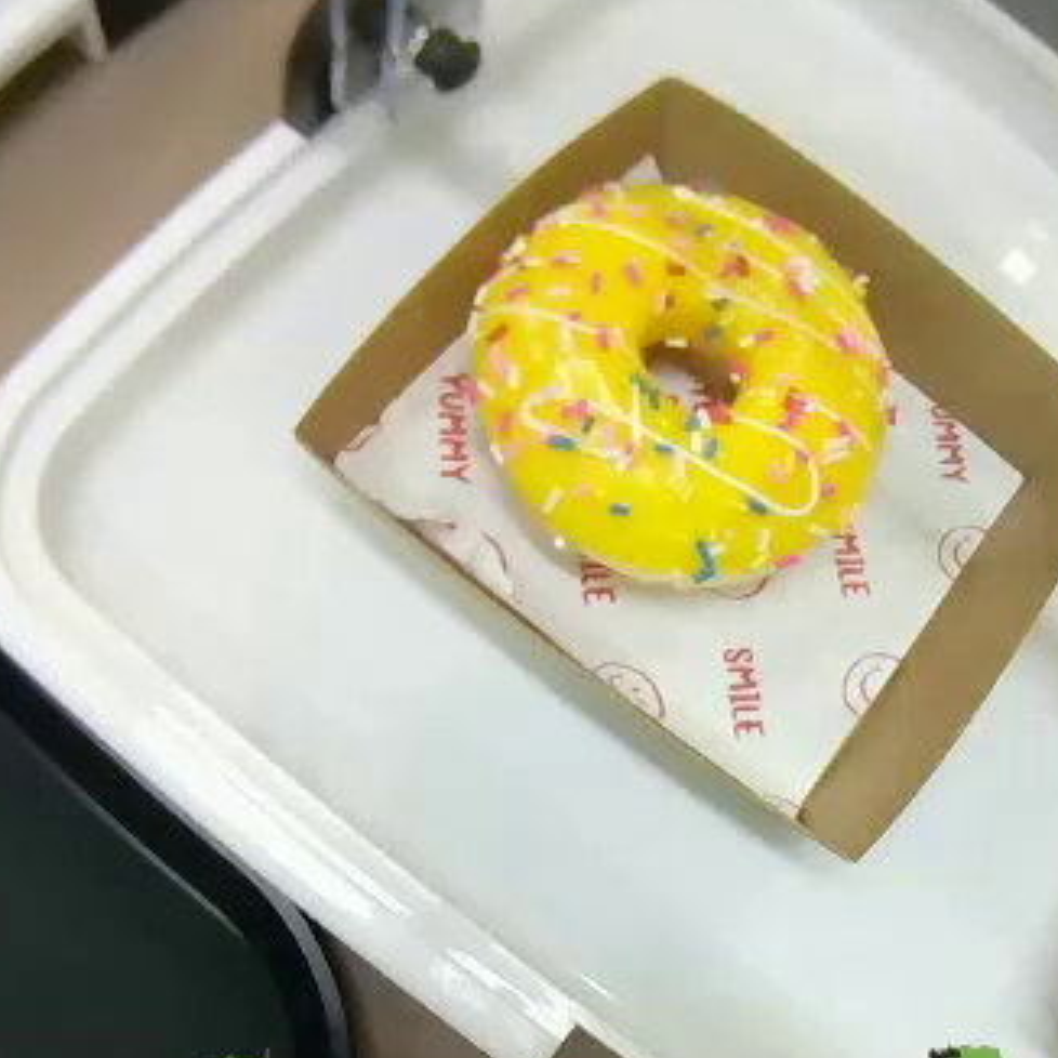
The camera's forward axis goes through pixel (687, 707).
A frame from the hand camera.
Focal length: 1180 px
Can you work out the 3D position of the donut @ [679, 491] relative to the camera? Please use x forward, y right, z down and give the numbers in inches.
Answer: (9.1, -0.1, -1.7)
